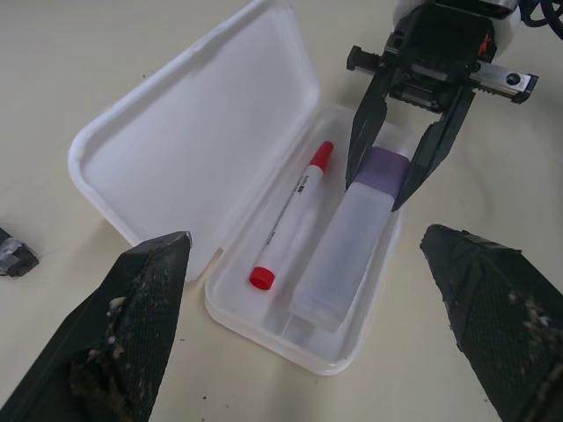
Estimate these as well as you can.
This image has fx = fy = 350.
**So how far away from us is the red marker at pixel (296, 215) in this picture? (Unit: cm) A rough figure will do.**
About 23 centimetres.

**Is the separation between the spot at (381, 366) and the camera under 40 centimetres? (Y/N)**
Y.

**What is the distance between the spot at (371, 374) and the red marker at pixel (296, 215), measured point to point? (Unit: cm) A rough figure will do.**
About 10 centimetres.

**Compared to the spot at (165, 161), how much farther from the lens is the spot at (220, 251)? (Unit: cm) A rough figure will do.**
About 4 centimetres.

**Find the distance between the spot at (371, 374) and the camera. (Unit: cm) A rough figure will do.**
About 18 centimetres.

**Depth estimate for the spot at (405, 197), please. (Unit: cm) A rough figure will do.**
About 19 centimetres.

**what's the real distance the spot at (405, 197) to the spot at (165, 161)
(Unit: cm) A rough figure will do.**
About 13 centimetres.

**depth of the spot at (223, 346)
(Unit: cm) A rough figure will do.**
About 18 centimetres.

